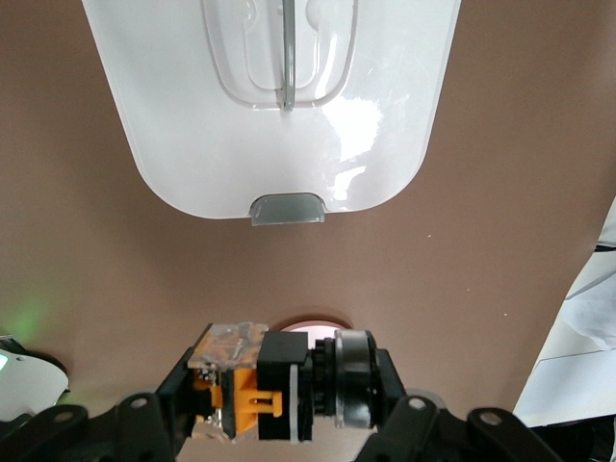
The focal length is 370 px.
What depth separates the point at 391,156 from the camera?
307 millimetres

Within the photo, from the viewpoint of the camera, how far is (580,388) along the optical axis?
987 mm

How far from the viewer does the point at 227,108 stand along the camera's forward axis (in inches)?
10.53

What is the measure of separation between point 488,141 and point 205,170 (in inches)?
14.70

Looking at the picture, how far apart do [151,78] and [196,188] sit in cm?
8.8

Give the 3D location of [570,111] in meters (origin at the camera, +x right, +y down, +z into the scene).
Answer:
(0.329, -0.157, 0.469)

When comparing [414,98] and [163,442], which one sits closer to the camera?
[163,442]

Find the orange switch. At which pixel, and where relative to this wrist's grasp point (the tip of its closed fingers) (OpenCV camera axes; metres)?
(265, 407), offset (-0.005, -0.005, -0.040)

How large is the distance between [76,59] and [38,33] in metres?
0.035

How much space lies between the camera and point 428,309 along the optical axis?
2.258 feet

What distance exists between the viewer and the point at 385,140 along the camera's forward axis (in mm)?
297

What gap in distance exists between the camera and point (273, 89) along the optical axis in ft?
0.862

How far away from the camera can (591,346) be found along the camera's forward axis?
85.1 cm

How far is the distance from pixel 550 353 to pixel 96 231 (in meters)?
0.948

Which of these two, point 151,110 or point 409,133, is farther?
point 409,133

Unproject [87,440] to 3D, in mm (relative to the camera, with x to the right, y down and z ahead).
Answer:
(-61, 56, 101)

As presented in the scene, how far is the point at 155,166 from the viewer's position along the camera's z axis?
0.290m

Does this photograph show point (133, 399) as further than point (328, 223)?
No
